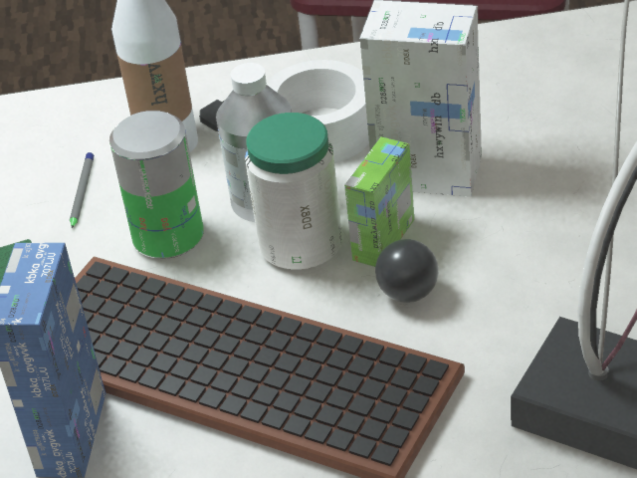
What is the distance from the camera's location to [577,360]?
3.940ft

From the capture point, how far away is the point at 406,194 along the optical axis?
1367 mm

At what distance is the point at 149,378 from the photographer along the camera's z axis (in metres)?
1.259

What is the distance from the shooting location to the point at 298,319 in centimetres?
129.9

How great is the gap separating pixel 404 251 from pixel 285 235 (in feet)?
0.358

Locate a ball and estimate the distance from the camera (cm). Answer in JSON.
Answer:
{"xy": [406, 270], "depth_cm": 128.5}

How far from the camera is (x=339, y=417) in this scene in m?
1.211

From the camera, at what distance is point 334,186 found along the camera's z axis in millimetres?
1331

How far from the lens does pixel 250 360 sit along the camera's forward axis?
126.7cm

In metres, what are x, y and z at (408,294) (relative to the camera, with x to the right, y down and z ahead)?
(0.075, 0.046, 1.293)

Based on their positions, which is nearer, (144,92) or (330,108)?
(144,92)

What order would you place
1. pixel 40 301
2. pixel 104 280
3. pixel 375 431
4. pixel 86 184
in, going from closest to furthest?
pixel 40 301 → pixel 375 431 → pixel 104 280 → pixel 86 184

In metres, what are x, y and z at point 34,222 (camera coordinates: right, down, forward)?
(-0.265, -0.015, 1.448)

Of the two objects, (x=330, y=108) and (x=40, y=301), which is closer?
(x=40, y=301)

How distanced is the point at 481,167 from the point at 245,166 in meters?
0.228

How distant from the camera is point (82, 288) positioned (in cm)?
134.8

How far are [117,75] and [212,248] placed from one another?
182.3 cm

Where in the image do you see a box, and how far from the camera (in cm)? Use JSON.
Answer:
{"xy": [379, 200], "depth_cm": 131.5}

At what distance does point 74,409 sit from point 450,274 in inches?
13.96
